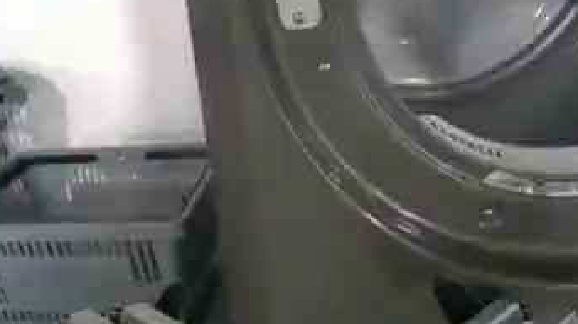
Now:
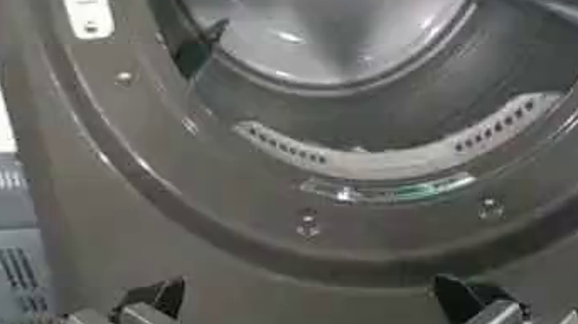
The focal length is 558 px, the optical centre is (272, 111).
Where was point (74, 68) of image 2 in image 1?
[279, 58]
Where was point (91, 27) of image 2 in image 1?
[299, 18]
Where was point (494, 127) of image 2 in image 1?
out of view
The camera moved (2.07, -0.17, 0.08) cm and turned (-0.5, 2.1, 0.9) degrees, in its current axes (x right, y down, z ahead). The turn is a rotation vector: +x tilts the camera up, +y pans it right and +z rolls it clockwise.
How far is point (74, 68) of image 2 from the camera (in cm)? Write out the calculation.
Match in image 1: (279, 58)
Lens distortion: small
Corrected for the turn = (279, 58) rotated by (0.5, -2.1, -0.9) degrees = (258, 53)
Disparity in x = 258 - 74 = 184 px
Pixels from centre = 258 - 272 = -14 px
Depth = (focal length * move right - pixels from centre * move ahead) / disparity = (558 * 2.07 - (-14) * 0.08) / 184 = (1155.06 - (-1.12)) / 184 = 1156.18 / 184 = 6.3 cm
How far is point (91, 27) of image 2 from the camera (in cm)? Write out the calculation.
Match in image 1: (299, 18)
Lens distortion: small
Corrected for the turn = (299, 18) rotated by (0.5, -2.1, -0.9) degrees = (277, 13)
Disparity in x = 277 - 91 = 186 px
Pixels from centre = 277 - 272 = 5 px
Depth = (focal length * move right - pixels from centre * move ahead) / disparity = (558 * 2.07 - 5 * 0.08) / 186 = (1155.06 - 0.4) / 186 = 1154.66 / 186 = 6.2 cm
